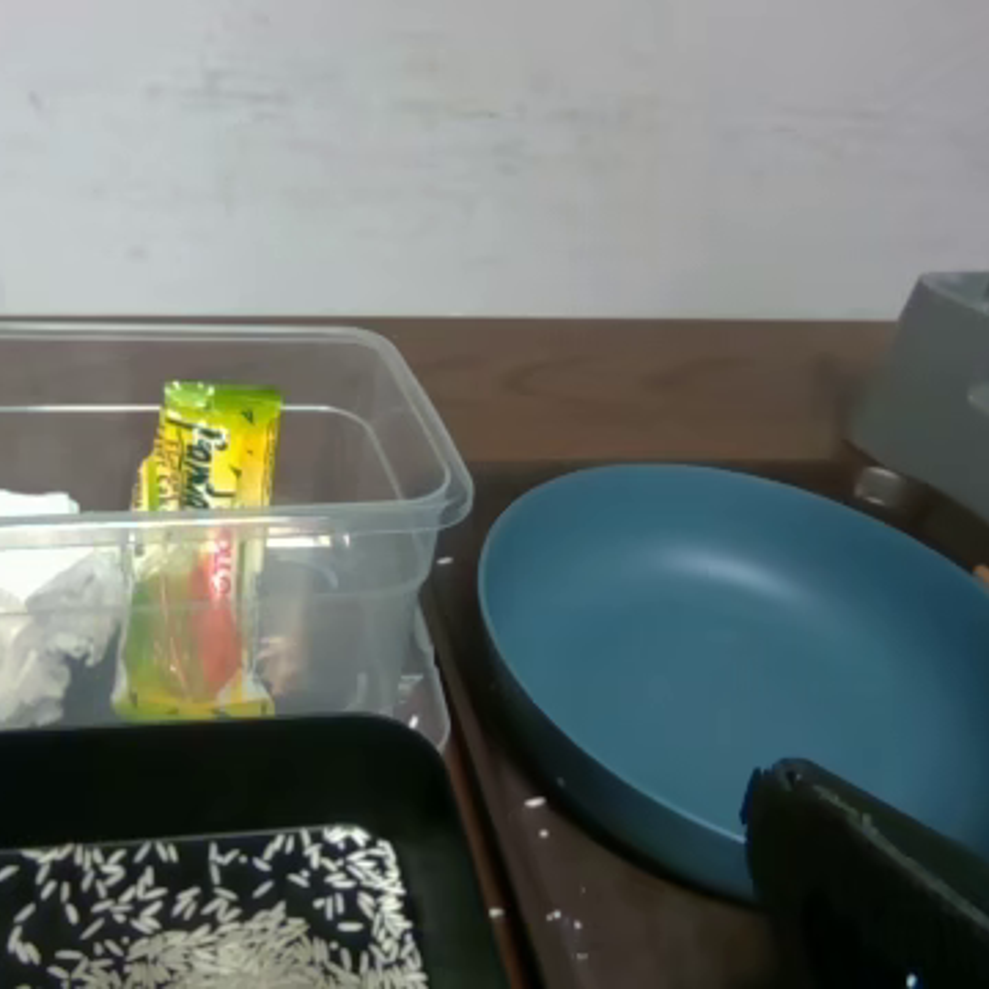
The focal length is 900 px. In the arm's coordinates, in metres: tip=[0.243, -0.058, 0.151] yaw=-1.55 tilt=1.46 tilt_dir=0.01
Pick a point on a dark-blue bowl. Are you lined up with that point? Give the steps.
Dark-blue bowl: at (732, 630)
Going straight down, the gripper lands: below the picture
Offset right in the picture ≈ 0.171 m
Offset up in the picture ≈ 0.217 m
Picture right, in the arm's axes = (cos(yaw), sin(yaw)) = (cos(-1.55), sin(-1.55)) = (0.021, -1.000)
Picture up, in the arm's axes = (-sin(yaw), cos(yaw)) = (1.000, 0.021)
Move = offset right * picture right + offset up * picture up = 0.171 * (0.021, -1.000) + 0.217 * (1.000, 0.021) = (0.221, -0.166) m
Goal = tip + move = (0.243, -0.058) + (0.221, -0.166) = (0.464, -0.224) m
Distance to move = sqrt(0.221^2 + (-0.166)^2) = 0.276 m
Lined up (within 0.02 m)? 0.276 >= 0.02, so no
